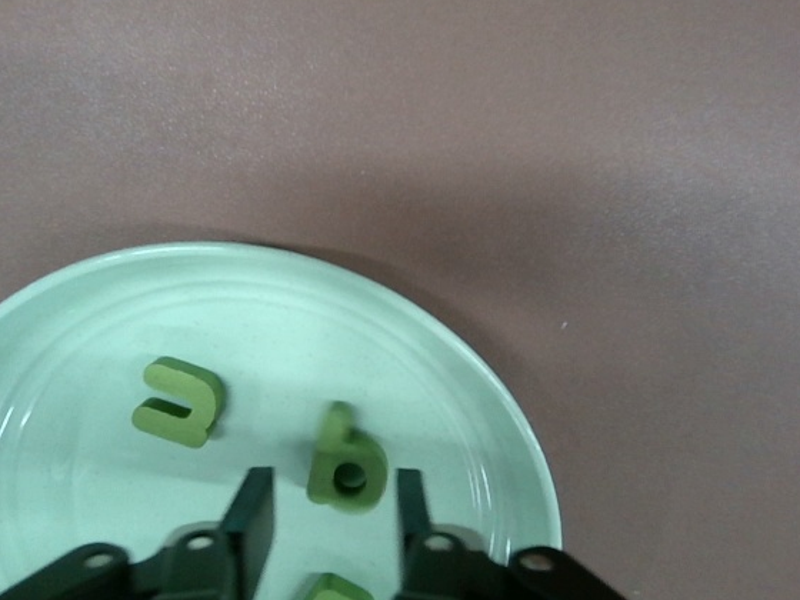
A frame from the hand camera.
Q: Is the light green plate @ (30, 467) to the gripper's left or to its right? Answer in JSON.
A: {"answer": "left"}
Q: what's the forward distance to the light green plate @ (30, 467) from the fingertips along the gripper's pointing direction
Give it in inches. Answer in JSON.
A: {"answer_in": 0.7}
